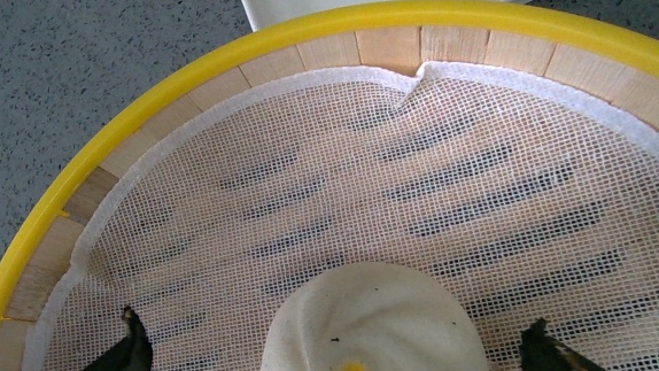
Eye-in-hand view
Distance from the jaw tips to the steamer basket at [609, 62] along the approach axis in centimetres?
The remaining forward travel before the fingers are even with the steamer basket is 3.8 centimeters.

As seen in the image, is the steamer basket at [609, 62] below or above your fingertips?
In the image, the steamer basket at [609, 62] is above the fingertips.

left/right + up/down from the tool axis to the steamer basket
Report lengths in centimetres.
Lining up the fingers on the steamer basket means moving them 6.7 centimeters to the right and 5.4 centimeters up.

